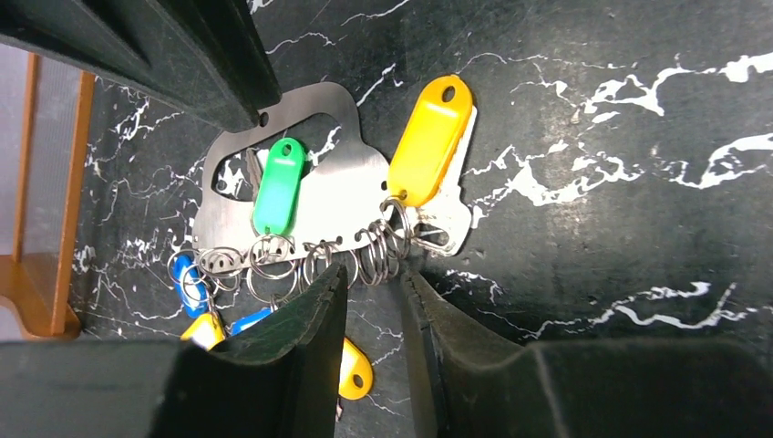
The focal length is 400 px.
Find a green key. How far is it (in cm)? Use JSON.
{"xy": [272, 213], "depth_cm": 18.8}
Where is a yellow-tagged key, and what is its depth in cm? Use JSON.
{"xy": [438, 119], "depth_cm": 13.9}
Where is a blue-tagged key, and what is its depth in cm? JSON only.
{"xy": [189, 285], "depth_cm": 24.5}
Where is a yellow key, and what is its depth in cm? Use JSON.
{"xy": [205, 332], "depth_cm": 23.1}
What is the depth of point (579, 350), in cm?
3.3
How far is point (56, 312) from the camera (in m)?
0.349
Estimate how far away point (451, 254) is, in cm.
14.0
